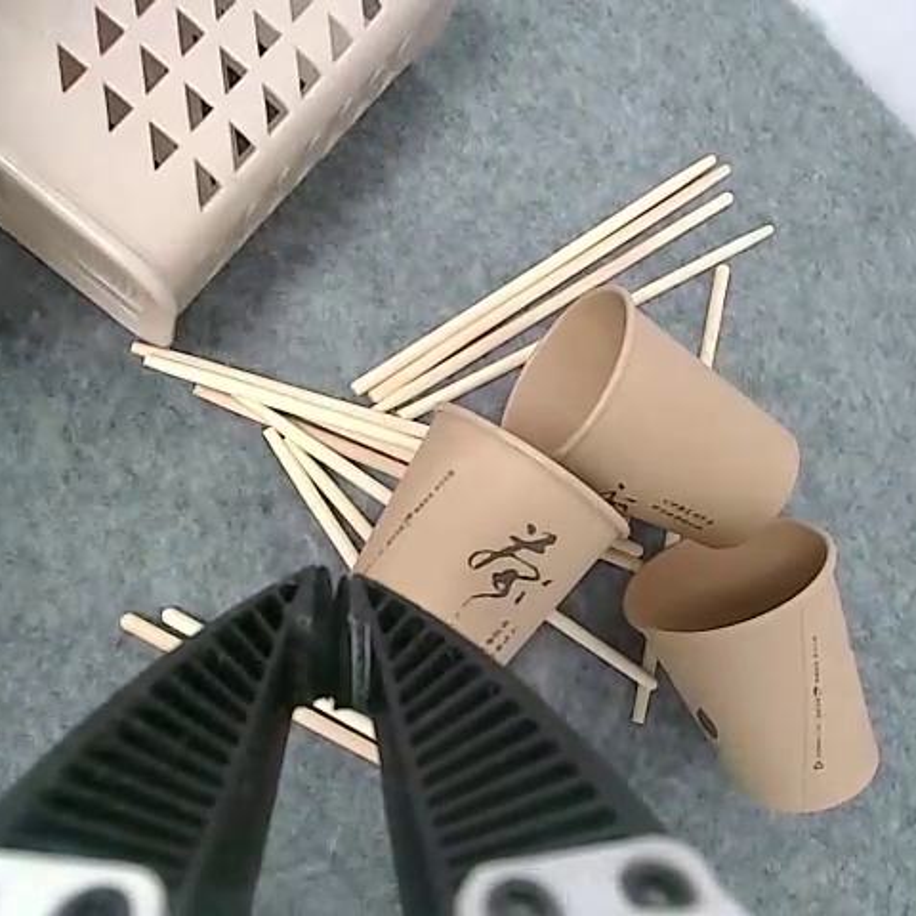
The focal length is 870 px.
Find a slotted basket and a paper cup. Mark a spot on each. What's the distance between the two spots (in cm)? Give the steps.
Slotted basket: at (126, 134), depth ≈ 23.3 cm
Paper cup: at (487, 535), depth ≈ 24.1 cm
Offset across the image ≈ 14.6 cm
Depth offset = 24.1 − 23.3 = 0.8 cm
Total distance = √(offset across the image² + depth offset²) = √(14.6² + 0.8²) = 14.6 cm
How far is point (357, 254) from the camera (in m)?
0.332
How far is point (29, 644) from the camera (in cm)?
28.4
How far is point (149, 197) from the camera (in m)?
0.234
